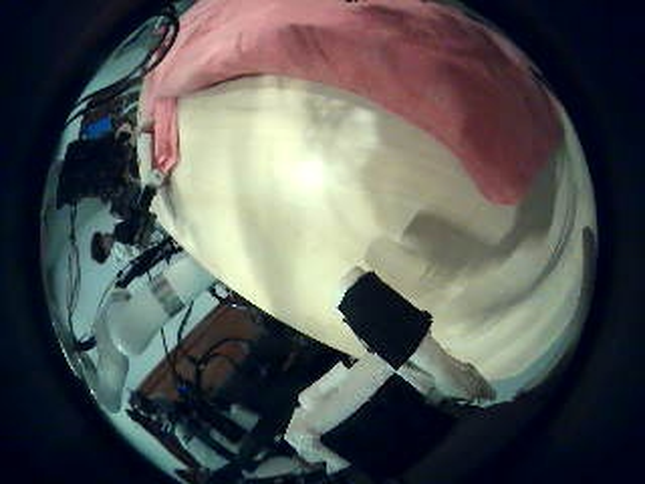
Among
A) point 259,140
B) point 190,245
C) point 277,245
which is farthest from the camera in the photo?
point 190,245

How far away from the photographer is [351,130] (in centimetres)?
6.2

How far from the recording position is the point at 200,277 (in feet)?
0.915

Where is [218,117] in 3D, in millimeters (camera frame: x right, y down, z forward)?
(-79, -97, 87)

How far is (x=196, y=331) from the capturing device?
1048mm

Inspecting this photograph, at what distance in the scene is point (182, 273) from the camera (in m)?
0.251

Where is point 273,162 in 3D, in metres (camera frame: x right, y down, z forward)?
(-0.028, -0.048, 0.088)

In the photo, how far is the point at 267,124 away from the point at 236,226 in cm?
9.7

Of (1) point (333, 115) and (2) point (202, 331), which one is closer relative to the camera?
(1) point (333, 115)

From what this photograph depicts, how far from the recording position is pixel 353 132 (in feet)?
0.205

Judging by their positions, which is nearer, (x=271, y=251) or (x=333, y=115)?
(x=333, y=115)

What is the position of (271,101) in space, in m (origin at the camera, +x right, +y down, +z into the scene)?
(-0.027, -0.081, 0.069)

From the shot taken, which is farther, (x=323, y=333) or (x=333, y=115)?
(x=323, y=333)

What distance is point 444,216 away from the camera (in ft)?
0.202

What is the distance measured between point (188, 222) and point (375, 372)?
1.207 feet

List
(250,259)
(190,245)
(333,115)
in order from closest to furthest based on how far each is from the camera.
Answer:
(333,115) → (250,259) → (190,245)

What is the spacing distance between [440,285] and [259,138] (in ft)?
0.494

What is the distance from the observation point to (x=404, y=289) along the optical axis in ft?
0.300

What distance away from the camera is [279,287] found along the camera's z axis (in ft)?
0.508

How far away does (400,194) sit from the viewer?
0.068 m

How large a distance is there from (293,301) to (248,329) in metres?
1.353

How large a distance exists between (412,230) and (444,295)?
0.055m

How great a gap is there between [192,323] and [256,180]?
1805 millimetres
